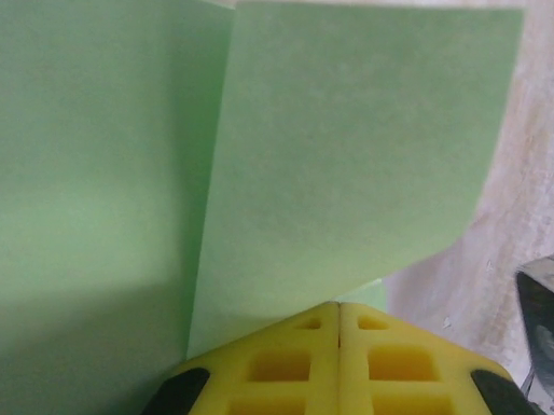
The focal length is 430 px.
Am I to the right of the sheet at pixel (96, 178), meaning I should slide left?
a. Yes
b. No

a

